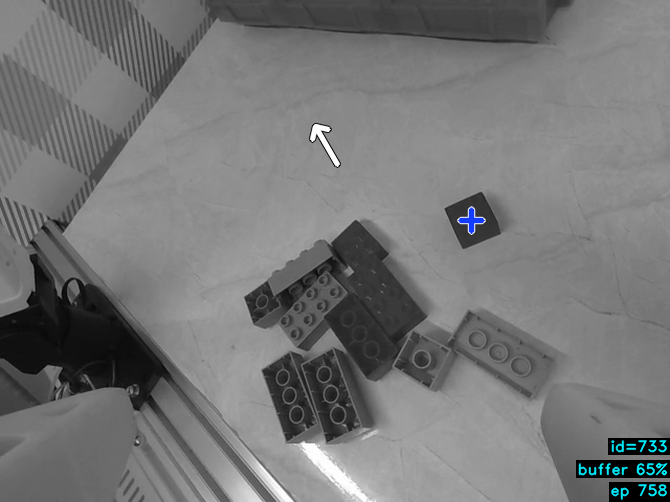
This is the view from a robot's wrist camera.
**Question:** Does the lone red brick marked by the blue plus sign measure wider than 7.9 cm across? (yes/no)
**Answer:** No

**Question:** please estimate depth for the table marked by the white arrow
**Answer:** Around 45.9 cm

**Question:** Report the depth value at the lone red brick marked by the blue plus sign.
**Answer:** Around 31.4 cm

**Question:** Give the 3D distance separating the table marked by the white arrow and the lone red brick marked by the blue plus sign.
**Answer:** Around 22.4 cm

